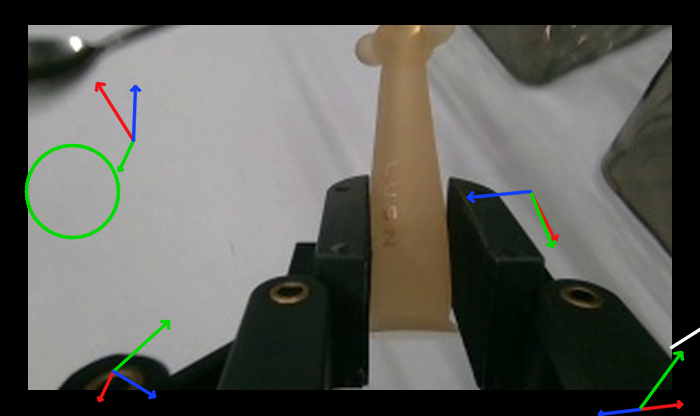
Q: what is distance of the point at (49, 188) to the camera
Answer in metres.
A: That's 0.19 meters.
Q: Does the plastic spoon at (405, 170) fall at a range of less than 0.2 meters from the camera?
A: Yes.
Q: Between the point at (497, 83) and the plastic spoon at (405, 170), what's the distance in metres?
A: Straight line: 0.12 meters.
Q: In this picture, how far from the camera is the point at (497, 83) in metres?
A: Its depth is about 0.19 meters.
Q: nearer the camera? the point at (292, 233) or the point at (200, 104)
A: Looks like the point at (292, 233).
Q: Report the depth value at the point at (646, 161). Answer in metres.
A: That's 0.15 meters.
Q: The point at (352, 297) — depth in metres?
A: Its depth is about 0.07 meters.
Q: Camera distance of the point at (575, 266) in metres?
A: Somewhere near 0.16 meters.
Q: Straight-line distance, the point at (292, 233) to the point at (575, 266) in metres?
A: Looks like 0.10 meters.
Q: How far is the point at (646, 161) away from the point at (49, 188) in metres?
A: That's roughly 0.21 meters.
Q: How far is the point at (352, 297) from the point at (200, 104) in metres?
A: About 0.16 meters, straight-line.
